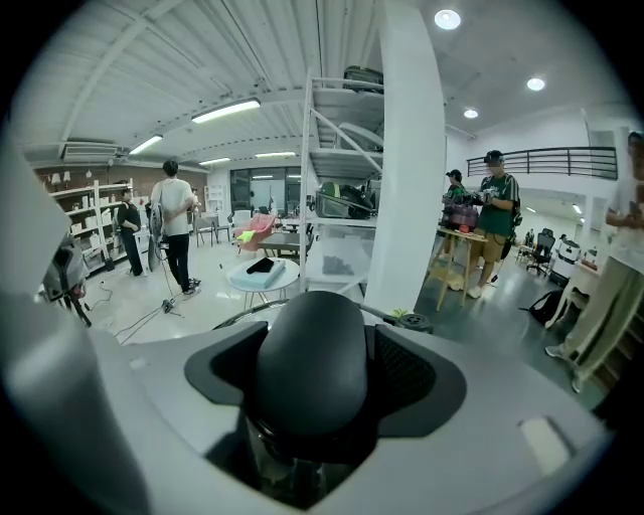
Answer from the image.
Which has the larger depth value, point (x=369, y=212) or the black lid handle located at (x=307, y=343)? Use a full sentence.
In this photo, of point (x=369, y=212) and the black lid handle located at (x=307, y=343), the more distant one is point (x=369, y=212).
Find the distance between point (x=318, y=219) and the camera. Round it. Use a full sentence.
From the lens, point (x=318, y=219) is about 92 cm away.
Depth of point (x=234, y=184) from the viewer? Round it. Use a full sentence.
The distance between the lens and point (x=234, y=184) is 478 cm.
How much more depth does point (x=212, y=175) have than point (x=221, y=146)? Round it. Use a full sentence.
The distance from the camera to point (x=212, y=175) exceeds that to point (x=221, y=146) by 105 cm.
distance from point (x=369, y=212) to the black lid handle located at (x=307, y=343)? Round it. Use a full sentence.
Measured in 3D, the distance from point (x=369, y=212) to the black lid handle located at (x=307, y=343) is 107 cm.
Give me the range from the camera to point (x=184, y=239). Round it. Use a full sentence.
Point (x=184, y=239) has a depth from the camera of 145 cm.
